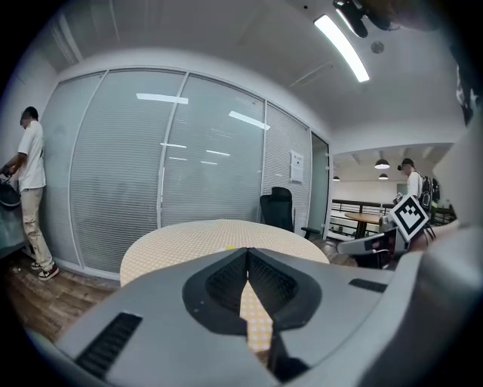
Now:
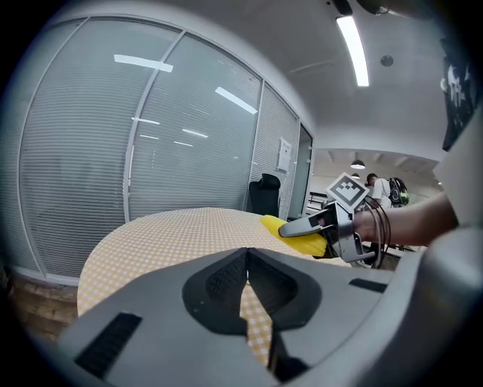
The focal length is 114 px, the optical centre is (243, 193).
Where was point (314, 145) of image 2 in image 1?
[331, 151]
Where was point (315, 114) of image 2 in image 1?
[327, 119]
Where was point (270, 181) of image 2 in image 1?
[281, 193]
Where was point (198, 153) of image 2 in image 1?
[213, 175]
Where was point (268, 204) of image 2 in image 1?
[281, 215]
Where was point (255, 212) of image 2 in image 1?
[266, 222]
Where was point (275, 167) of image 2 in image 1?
[288, 179]
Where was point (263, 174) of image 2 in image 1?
[273, 188]
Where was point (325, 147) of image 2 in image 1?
[344, 151]
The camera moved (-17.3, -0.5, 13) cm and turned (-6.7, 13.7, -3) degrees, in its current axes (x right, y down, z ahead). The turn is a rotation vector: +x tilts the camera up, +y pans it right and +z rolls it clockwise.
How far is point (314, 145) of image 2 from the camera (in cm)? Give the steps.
Same point in image 1: (331, 151)
Lens distortion: too large to triangulate
Depth by eye ≈ 244.9 cm
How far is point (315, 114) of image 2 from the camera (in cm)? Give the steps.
Same point in image 1: (327, 119)
Lens distortion: too large to triangulate
Depth by eye ≈ 230.2 cm
